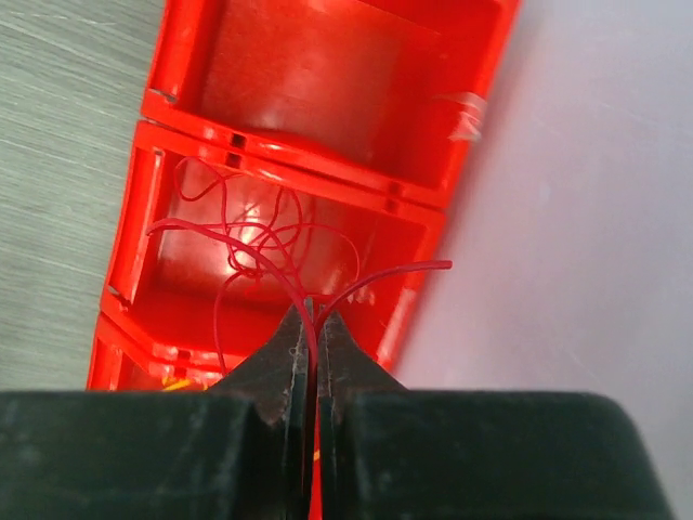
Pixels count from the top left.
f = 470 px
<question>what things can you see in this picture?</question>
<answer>a row of red plastic bins, some thin red wire or cord, a dark gripper, a grey streaky surface and a plain pale surface.</answer>
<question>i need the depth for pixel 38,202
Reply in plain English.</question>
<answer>Its depth is about 11.4 in.</answer>
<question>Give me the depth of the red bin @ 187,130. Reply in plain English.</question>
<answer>About 9.3 in.</answer>
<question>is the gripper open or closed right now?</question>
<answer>it's closed, or very nearly, with the tips pinched together.</answer>
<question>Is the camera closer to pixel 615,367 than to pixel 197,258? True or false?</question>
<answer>True.</answer>
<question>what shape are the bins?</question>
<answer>roughly rectangular</answer>
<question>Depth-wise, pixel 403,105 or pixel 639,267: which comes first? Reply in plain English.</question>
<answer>Should be pixel 639,267.</answer>
